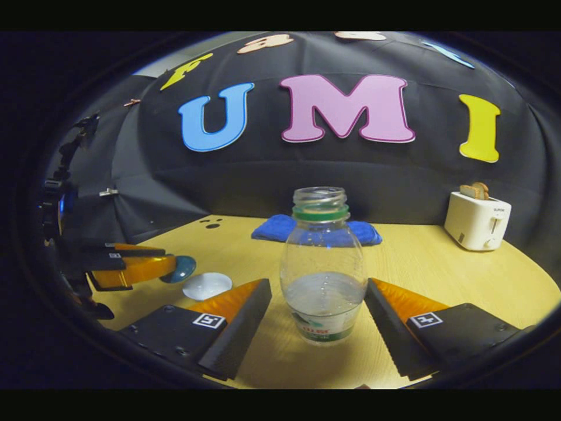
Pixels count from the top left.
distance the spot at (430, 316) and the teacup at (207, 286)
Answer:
~295 mm
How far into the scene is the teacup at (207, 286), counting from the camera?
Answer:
Looks like 262 mm.
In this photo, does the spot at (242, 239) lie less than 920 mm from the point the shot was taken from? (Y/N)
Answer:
Y
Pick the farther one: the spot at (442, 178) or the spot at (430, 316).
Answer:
I think the spot at (442, 178).
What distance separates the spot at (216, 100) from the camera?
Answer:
Roughly 507 mm.
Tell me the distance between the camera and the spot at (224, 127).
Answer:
It's roughly 539 mm from the lens.
